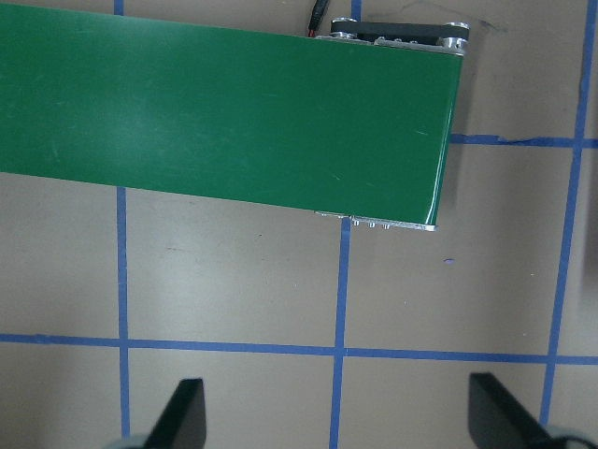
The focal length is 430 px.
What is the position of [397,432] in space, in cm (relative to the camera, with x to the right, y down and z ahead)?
(10.9, 24.7, 50.5)

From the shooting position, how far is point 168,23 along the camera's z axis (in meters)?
0.380

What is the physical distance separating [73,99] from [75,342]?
0.276m

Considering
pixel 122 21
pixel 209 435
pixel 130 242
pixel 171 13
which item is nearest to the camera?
pixel 122 21

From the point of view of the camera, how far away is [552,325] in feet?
1.591

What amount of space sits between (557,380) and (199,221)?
44.5 cm

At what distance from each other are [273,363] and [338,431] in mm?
114

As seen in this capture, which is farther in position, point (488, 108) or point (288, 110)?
point (488, 108)

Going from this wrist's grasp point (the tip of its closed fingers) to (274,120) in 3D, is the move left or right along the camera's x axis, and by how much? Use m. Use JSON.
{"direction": "left", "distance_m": 0.038}

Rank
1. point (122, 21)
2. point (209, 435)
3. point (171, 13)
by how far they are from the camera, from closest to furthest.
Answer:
point (122, 21) → point (171, 13) → point (209, 435)

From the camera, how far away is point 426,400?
1.638 ft

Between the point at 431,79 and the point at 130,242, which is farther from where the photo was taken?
the point at 130,242

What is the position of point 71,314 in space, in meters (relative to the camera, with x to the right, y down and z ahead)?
(-0.265, 0.106, 0.490)

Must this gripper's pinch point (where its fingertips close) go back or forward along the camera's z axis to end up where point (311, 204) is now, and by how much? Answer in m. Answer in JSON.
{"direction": "forward", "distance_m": 0.237}

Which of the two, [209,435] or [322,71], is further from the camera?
[209,435]

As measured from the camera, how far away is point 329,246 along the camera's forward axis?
1.560 ft

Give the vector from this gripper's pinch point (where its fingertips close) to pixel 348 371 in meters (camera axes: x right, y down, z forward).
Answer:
(0.040, 0.112, 0.336)

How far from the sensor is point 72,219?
1.557 ft

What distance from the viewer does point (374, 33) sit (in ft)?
1.290

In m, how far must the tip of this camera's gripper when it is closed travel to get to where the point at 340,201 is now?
0.250

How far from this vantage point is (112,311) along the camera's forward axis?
0.489 metres

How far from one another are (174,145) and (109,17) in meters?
0.124

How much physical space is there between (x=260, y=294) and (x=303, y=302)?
4.9 centimetres

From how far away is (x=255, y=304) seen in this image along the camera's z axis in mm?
486

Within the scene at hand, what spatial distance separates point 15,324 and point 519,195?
1.910 ft

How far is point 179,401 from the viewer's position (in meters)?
0.127

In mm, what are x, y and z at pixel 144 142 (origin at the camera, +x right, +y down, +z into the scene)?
(-146, -72, 393)
